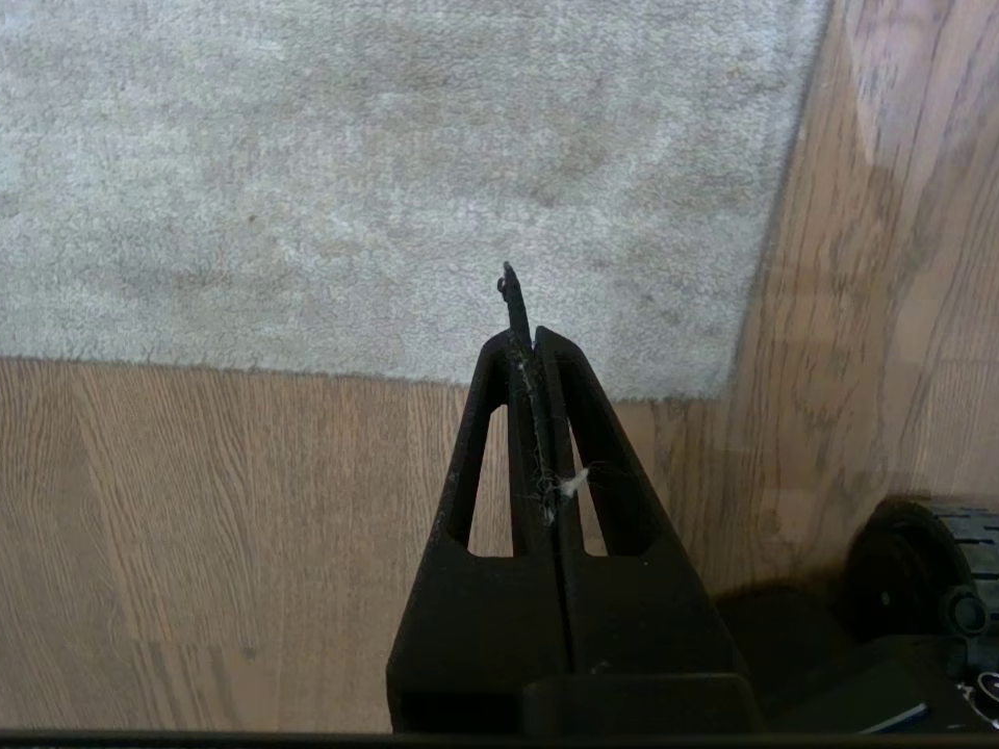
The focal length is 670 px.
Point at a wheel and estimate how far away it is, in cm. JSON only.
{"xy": [945, 570], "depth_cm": 43.9}
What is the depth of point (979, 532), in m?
0.442
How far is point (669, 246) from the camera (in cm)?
43.7
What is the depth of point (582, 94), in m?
0.404
